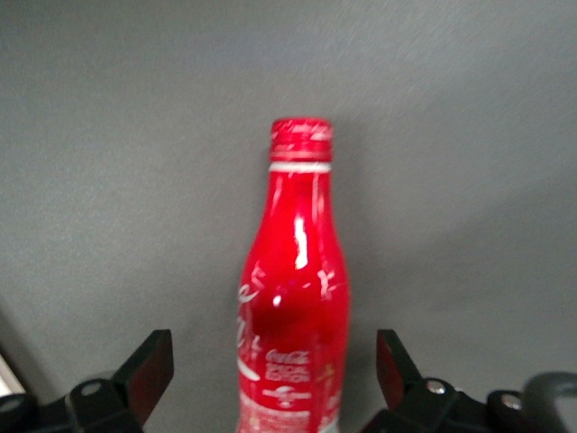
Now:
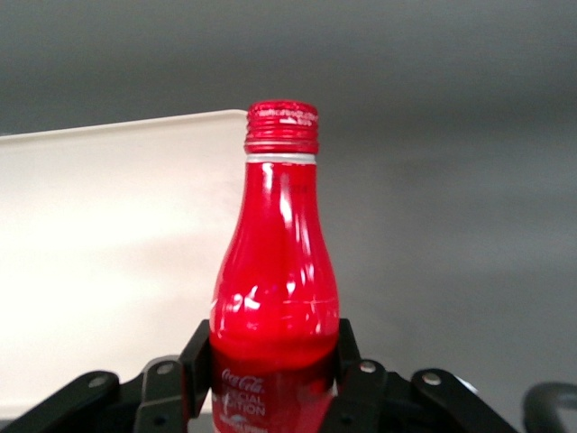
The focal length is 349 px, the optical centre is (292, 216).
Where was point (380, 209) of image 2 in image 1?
[17, 119]
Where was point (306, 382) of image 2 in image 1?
moved
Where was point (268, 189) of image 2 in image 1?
moved
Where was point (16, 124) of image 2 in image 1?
out of view
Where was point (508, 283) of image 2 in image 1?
[255, 144]
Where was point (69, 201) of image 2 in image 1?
out of view
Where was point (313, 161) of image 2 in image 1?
moved
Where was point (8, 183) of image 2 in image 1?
out of view
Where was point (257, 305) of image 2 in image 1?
moved
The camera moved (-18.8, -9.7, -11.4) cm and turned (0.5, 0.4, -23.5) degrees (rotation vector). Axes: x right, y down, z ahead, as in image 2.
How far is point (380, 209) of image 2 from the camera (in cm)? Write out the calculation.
Match in image 1: (17, 119)
Lens distortion: small
Without the rotation = (17, 119) rotated by (-0.5, -0.4, 23.5) degrees = (75, 20)
Parallax in x = 75 - 380 = -305 px
Pixels from centre = 75 - 292 = -217 px
Depth = (focal length * move right - pixels from centre * move ahead) / parallax = (349 * (-18.8) - (-217) * (-11.4)) / (-305) = (-6561.2 - 2473.8) / (-305) = -9035 / (-305) = 29.6 cm
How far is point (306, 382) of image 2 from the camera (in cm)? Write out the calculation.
Match in image 1: it moved, so can't triangulate
Depth by eye: about 12.4 cm
